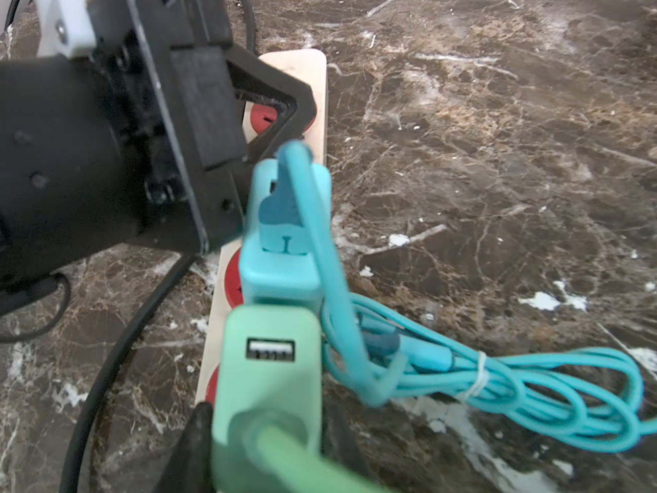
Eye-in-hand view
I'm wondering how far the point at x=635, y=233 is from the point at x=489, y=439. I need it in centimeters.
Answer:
11.0 cm
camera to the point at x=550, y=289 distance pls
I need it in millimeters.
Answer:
172 mm
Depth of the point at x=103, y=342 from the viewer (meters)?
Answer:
0.166 m
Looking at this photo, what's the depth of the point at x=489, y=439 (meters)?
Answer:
0.149 m
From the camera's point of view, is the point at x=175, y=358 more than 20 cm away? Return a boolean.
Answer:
false
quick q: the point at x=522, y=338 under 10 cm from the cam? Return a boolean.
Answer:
false
